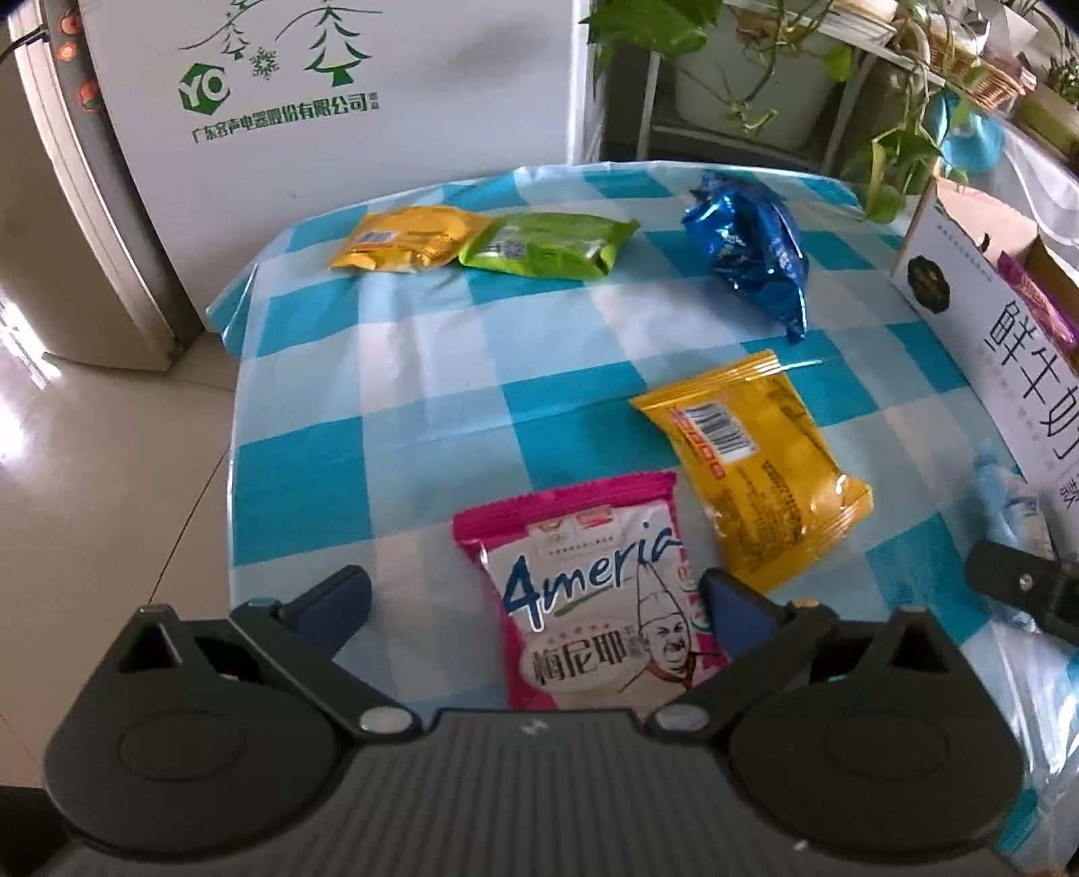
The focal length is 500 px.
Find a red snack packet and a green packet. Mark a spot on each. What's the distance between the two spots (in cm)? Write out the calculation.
Red snack packet: at (605, 623), depth ≈ 13.1 cm
Green packet: at (530, 245), depth ≈ 23.7 cm
Offset across the image ≈ 15.2 cm
Depth offset = 23.7 - 13.1 = 10.6 cm
Distance = √(offset across the image² + depth offset²) = √(15.2² + 10.6²) = 18.5 cm
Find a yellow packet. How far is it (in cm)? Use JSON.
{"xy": [766, 476], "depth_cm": 15.2}
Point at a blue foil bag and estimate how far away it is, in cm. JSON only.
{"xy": [740, 223], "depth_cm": 20.0}
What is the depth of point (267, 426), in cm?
19.0
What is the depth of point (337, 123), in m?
0.330
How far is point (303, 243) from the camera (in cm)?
28.7
